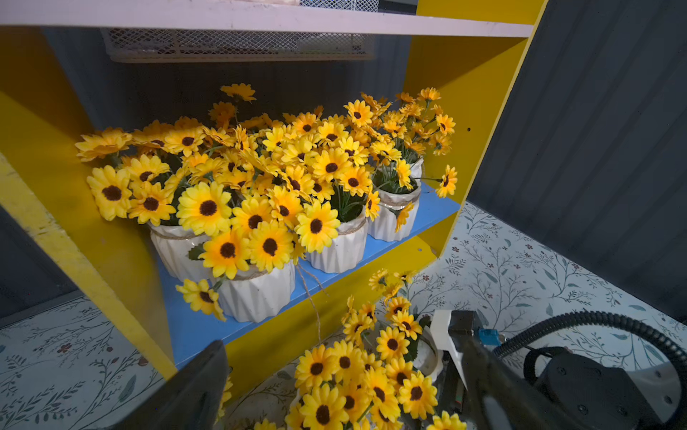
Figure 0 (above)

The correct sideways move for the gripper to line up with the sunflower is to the left.
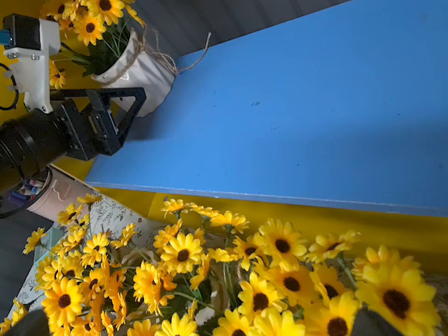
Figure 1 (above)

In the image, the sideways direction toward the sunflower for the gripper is right.
